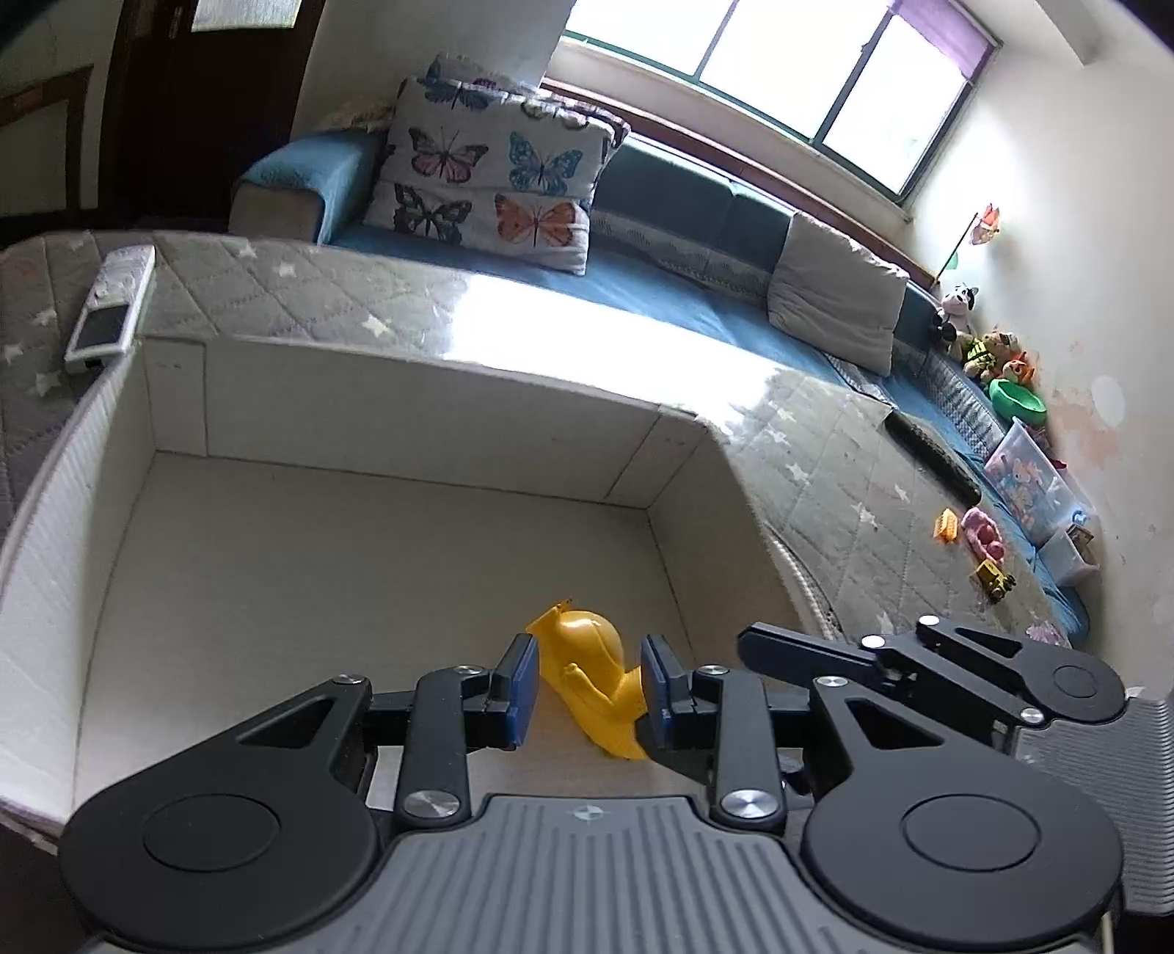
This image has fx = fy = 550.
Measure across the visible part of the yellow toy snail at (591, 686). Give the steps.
Physical size ≈ 2.7 cm
Edge pixels: (564, 705), (624, 665)
Size in pixels = sqrt((624 - 564)^2 + (705 - 665)^2) = 72 px
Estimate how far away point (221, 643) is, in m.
0.169
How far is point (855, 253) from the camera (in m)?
1.675
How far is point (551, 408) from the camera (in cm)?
24.9
